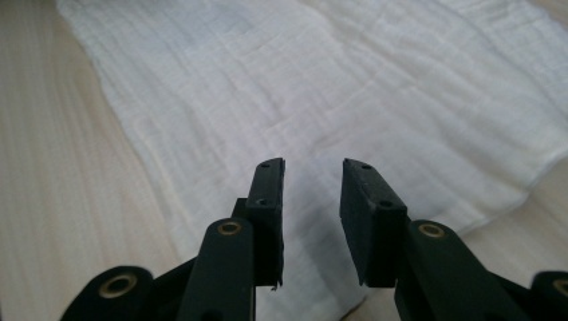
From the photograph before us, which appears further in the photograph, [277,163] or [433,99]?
[433,99]

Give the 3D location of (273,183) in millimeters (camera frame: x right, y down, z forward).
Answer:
(-3, 7, 84)

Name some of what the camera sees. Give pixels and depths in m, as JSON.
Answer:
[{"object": "weave", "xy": [322, 99], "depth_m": 0.160}]

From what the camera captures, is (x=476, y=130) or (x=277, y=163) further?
(x=476, y=130)

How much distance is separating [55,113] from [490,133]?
247 mm

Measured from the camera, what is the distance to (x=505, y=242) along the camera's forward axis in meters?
0.120

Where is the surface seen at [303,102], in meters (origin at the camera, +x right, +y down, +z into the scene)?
(0.011, -0.032, 0.161)

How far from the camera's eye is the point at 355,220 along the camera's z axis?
84 millimetres

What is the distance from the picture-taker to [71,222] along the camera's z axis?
0.147 m

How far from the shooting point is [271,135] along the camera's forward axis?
0.154m

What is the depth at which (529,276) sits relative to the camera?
114 millimetres

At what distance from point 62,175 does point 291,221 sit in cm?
13.0

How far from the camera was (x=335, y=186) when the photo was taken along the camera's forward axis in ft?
0.455

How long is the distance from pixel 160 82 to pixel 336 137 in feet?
0.374

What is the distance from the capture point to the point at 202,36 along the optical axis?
192mm

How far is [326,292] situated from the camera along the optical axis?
12.0 cm

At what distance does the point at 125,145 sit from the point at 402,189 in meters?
0.148

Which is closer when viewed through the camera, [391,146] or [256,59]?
[391,146]
